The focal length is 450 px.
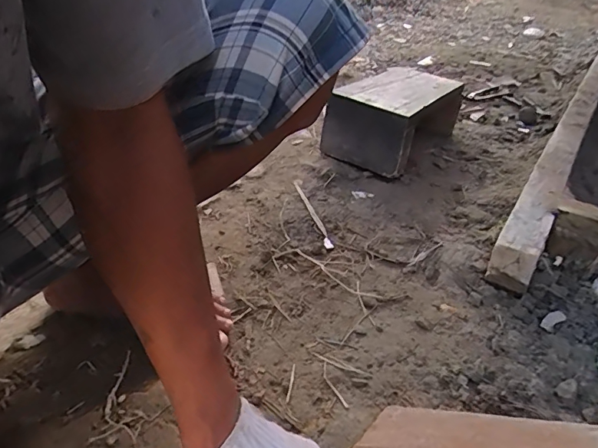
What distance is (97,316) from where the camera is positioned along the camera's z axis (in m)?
0.61

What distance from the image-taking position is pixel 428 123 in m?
1.22

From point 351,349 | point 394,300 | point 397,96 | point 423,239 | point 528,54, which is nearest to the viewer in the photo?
point 351,349

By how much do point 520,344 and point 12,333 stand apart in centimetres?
67.3

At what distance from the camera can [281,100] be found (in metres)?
0.38

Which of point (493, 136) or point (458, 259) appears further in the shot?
point (493, 136)

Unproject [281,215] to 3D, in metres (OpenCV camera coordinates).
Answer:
(-0.033, -0.016, 0.841)

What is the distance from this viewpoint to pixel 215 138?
0.40 metres

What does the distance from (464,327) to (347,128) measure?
0.52 metres

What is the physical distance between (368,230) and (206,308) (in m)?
0.54

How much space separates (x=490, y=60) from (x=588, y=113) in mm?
724

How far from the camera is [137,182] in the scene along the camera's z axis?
31.3cm

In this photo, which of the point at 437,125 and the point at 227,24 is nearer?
the point at 227,24

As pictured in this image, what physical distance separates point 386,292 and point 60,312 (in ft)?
1.53

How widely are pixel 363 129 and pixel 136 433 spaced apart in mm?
722

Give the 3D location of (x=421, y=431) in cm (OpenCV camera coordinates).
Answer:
(12.4, 21.1, 45.7)

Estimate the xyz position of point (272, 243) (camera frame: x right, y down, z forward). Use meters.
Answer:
(-0.046, 0.033, 0.774)

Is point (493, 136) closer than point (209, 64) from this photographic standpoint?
No

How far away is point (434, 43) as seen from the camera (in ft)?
6.37

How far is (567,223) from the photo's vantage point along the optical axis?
2.334ft

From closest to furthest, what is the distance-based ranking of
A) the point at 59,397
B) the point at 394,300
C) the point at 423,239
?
the point at 59,397 → the point at 394,300 → the point at 423,239

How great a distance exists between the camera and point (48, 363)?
0.56m

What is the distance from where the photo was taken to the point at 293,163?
1.00m
